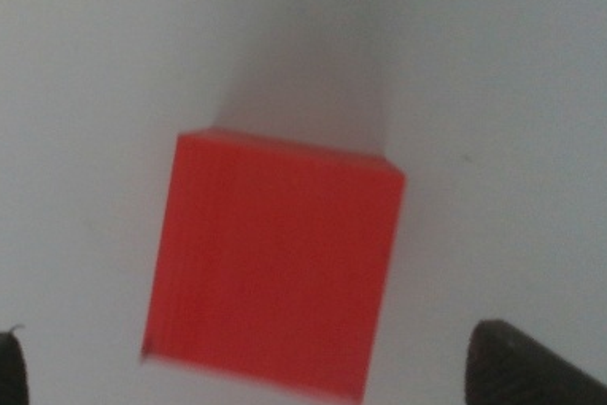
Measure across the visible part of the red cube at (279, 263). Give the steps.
Physical size ≈ 5.0 cm
Endpoints: (161, 241), (384, 284)
Size in pixels = sqrt((384 - 161)^2 + (284 - 241)^2) = 227 px
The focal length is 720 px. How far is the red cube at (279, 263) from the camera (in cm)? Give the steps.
Depth = focal length * physical size / size in pixels = 720 * 5.0 / 227 = 15.9 cm
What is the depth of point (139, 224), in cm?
21.1
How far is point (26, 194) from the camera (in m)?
0.214
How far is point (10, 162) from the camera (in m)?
0.214
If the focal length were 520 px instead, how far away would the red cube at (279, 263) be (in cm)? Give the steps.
Depth = focal length * physical size / size in pixels = 520 * 5.0 / 227 = 11.5 cm
